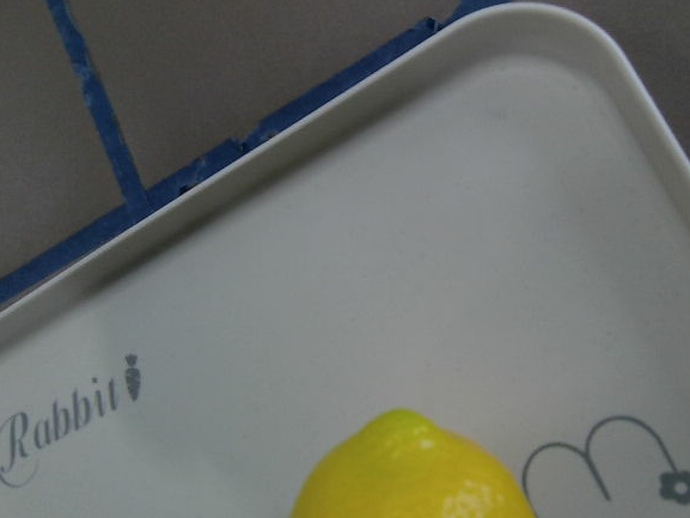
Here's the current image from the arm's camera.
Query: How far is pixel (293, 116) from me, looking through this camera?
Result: 7.7 in
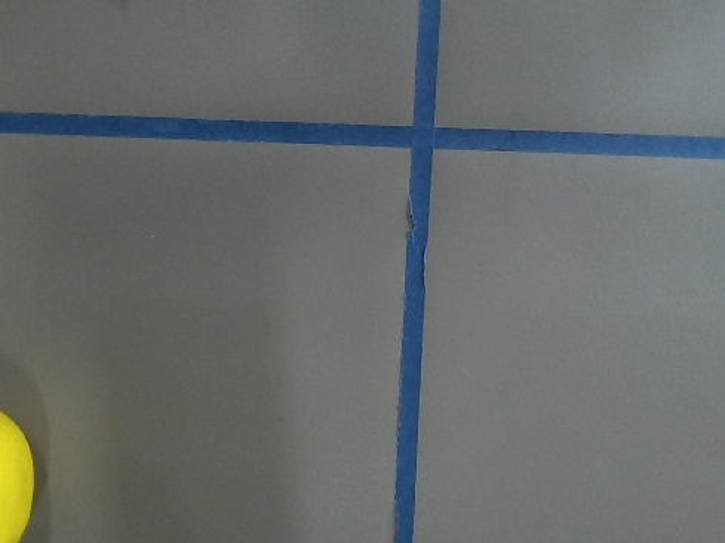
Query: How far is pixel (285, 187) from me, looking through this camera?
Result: 12.8 in
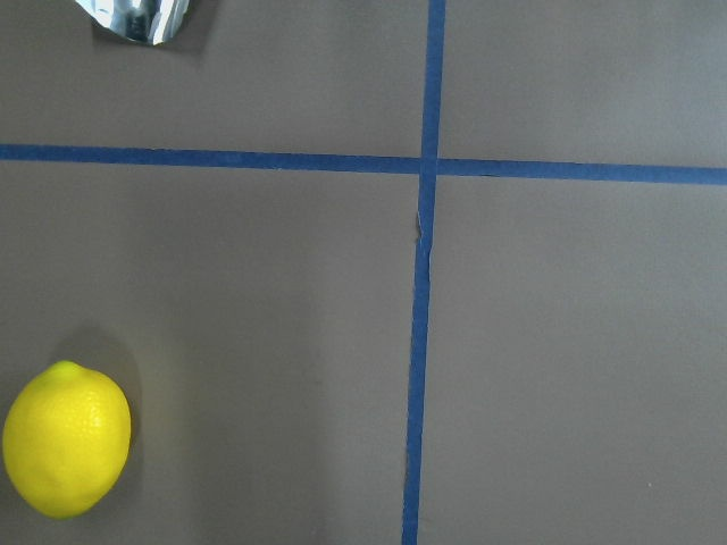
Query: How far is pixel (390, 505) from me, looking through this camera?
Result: 13.3 in
